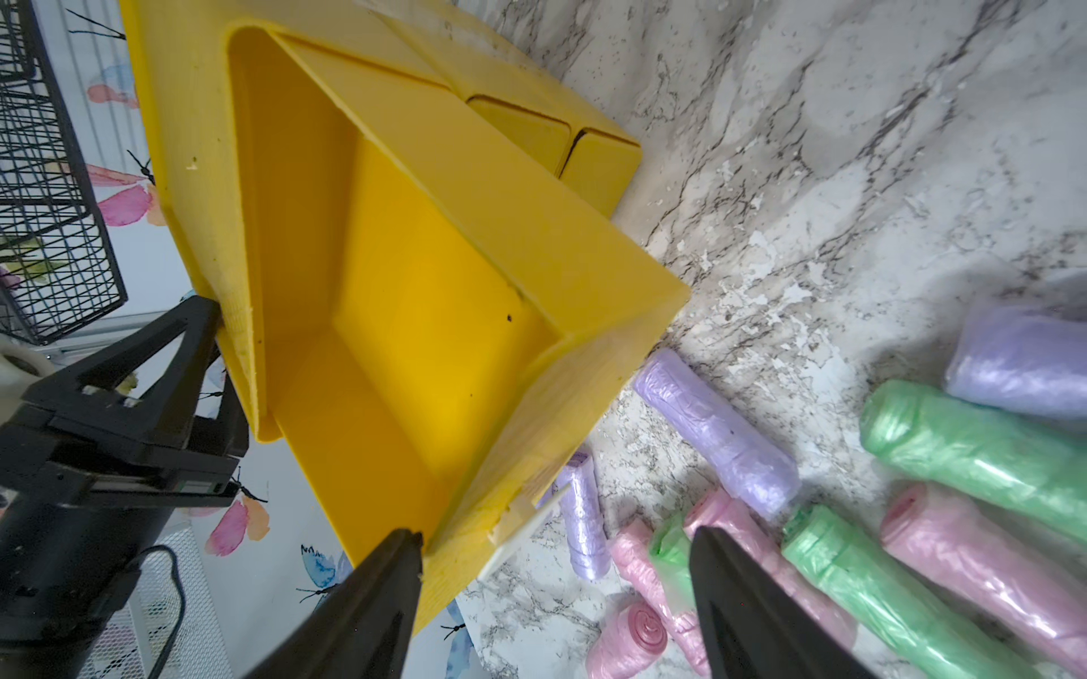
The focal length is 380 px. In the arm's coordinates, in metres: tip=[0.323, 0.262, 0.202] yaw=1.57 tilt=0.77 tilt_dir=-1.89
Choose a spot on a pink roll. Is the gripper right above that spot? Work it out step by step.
Pink roll: at (937, 533)
Going straight down, the gripper lands at: (766, 364)
Offset right in the picture ≈ 0.083 m
Offset up in the picture ≈ -0.050 m
Picture right, in the arm's axes = (cos(yaw), sin(yaw)) = (cos(1.57), sin(1.57)) = (0.001, 1.000)
Picture up, in the arm's axes = (-sin(yaw), cos(yaw)) = (-1.000, 0.001)
Move = offset right · picture right + offset up · picture up = 0.083 · (0.001, 1.000) + (-0.050) · (-1.000, 0.001) = (0.050, 0.083) m
Goal = tip + move = (0.323, 0.262) + (0.050, 0.083) = (0.373, 0.345) m
Length of the move = √(0.050² + 0.083²) = 0.097 m
Lined up (within 0.02 m)? 0.097 ≥ 0.02, so no
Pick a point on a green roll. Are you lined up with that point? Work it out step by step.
Green roll: at (832, 553)
Going straight down, the gripper lands at: (766, 364)
Offset right in the picture ≈ 0.049 m
Offset up in the picture ≈ -0.083 m
Picture right, in the arm's axes = (cos(yaw), sin(yaw)) = (cos(1.57), sin(1.57)) = (0.001, 1.000)
Picture up, in the arm's axes = (-sin(yaw), cos(yaw)) = (-1.000, 0.001)
Move = offset right · picture right + offset up · picture up = 0.049 · (0.001, 1.000) + (-0.083) · (-1.000, 0.001) = (0.083, 0.049) m
Goal = tip + move = (0.323, 0.262) + (0.083, 0.049) = (0.406, 0.311) m
Length of the move = √(0.083² + 0.049²) = 0.096 m
Lined up (within 0.02 m)? 0.096 ≥ 0.02, so no
